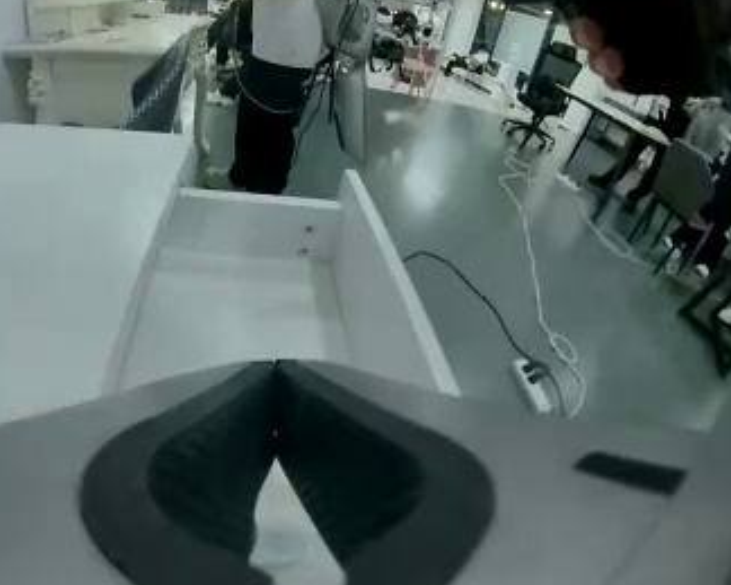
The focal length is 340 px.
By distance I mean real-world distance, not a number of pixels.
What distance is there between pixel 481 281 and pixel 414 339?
55.85 inches

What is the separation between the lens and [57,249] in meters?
0.154

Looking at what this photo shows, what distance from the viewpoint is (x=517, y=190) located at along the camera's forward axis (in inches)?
95.26

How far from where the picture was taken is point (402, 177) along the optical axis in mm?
2118

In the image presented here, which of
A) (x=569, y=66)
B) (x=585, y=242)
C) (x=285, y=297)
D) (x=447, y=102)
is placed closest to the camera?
(x=285, y=297)

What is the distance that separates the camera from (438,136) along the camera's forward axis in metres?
2.873

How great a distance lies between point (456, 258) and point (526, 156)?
2.131 metres

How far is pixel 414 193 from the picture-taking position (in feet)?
6.580

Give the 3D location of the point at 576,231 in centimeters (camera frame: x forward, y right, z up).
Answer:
(219.1, 141.3, 32.6)

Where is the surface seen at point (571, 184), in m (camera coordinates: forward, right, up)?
(2.860, 1.882, 0.842)

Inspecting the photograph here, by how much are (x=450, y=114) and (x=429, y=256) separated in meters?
2.815

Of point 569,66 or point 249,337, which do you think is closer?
point 249,337

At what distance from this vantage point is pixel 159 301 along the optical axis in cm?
30.4

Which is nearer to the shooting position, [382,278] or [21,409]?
[21,409]

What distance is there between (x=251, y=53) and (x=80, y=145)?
0.879m

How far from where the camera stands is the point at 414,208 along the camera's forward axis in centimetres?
186.9

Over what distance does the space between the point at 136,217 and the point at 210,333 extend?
0.470ft

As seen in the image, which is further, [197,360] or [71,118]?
[71,118]

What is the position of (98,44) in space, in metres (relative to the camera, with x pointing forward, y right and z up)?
(0.486, -0.621, 0.567)

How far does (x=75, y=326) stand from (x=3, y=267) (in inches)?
2.77

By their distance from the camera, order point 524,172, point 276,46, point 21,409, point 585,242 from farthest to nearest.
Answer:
point 524,172, point 585,242, point 276,46, point 21,409

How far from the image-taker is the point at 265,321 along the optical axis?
1.102 ft

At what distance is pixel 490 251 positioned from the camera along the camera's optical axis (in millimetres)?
1752
